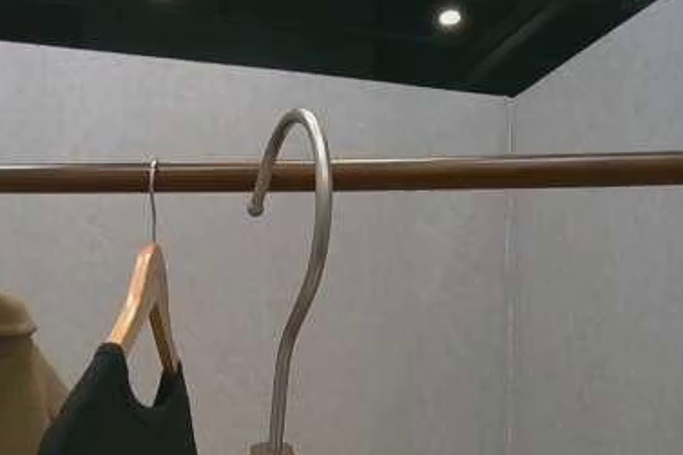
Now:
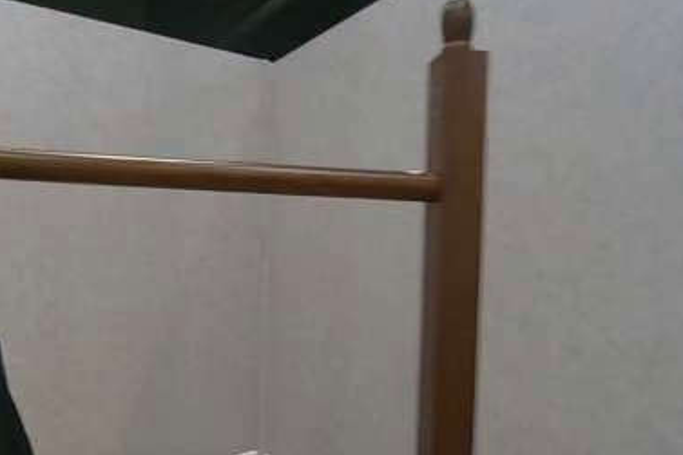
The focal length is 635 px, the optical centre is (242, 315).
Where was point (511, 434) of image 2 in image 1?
out of view
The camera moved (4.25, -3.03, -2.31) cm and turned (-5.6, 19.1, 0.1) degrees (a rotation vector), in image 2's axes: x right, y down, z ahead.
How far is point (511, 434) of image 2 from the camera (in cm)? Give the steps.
Match in image 1: out of view, so can't triangulate
Estimated depth ≈ 103.0 cm
